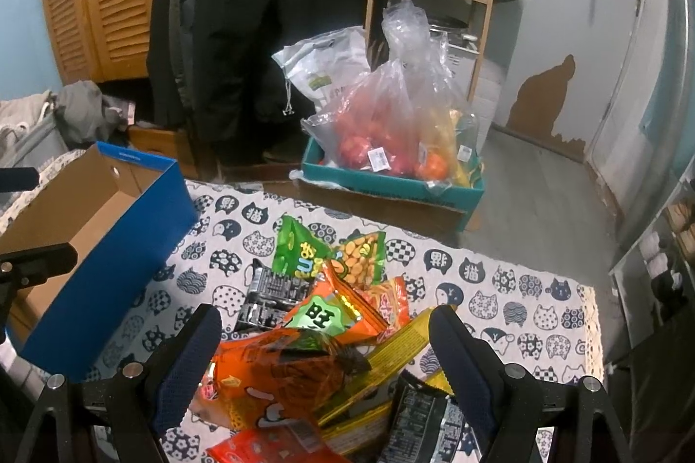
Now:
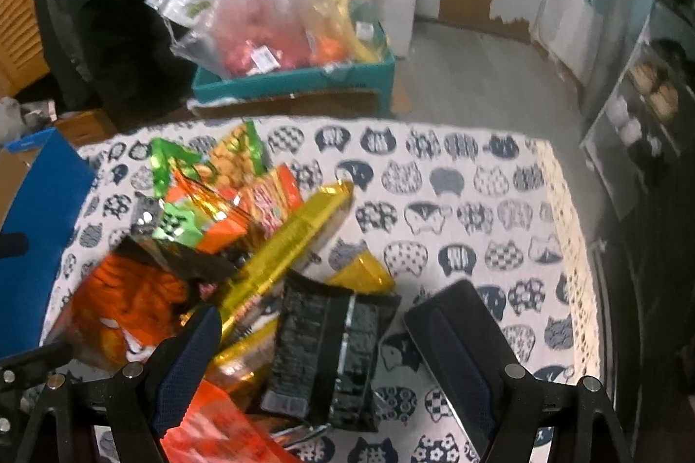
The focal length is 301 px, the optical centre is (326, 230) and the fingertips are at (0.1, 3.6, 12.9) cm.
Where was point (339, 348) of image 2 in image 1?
[437, 434]
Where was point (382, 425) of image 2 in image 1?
out of view
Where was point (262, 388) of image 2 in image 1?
[374, 458]
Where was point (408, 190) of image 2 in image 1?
[486, 316]
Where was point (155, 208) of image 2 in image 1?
[282, 285]
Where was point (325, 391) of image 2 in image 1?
out of view
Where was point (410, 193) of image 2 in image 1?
[487, 319]
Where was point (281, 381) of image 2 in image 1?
[394, 455]
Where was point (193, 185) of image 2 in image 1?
[341, 284]
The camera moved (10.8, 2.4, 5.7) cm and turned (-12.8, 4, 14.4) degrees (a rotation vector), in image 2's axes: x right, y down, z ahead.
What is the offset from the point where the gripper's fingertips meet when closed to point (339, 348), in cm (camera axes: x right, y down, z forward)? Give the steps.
Same point in image 1: (437, 434)
Lens distortion: too large to triangulate
Depth by eye ≈ 18.7 cm
Right of the camera ≈ 0.8 cm
Down from the camera ≈ 7.8 cm
From the fingertips = (right, down, depth) - fingertips = (0.8, 7.8, 18.7) - (0.1, 3.6, 12.9) = (0.7, 4.2, 5.8) cm
Is that point where the fingertips would close? no
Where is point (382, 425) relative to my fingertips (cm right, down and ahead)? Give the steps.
Same point in image 1: out of view, so can't triangulate
Depth by eye ≈ 20.2 cm
Right of the camera ≈ 4.5 cm
Down from the camera ≈ 15.7 cm
From the fingertips = (right, down, depth) - fingertips = (4.5, 15.7, 20.2) - (0.1, 3.6, 12.9) = (4.4, 12.1, 7.3) cm
Is that point where the fingertips would close? no
